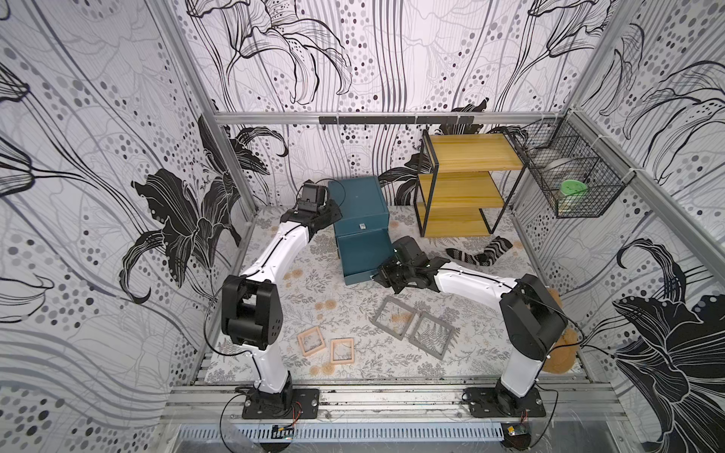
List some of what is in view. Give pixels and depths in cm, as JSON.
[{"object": "wooden metal shelf rack", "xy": [466, 184], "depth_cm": 108.1}, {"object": "black wire basket", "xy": [574, 172], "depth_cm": 91.0}, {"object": "grey slotted cable duct", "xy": [478, 431], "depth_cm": 71.2}, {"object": "black white striped sock", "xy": [500, 244], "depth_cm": 107.5}, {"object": "green lid in basket", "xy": [568, 187], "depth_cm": 80.9}]
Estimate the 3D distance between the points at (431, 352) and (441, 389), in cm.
10.0
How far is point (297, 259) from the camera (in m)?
1.062
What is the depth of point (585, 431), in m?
0.706
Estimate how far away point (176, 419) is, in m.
0.735
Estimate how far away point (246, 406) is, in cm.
74.7
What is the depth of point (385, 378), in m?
0.809
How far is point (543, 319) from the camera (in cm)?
50.1
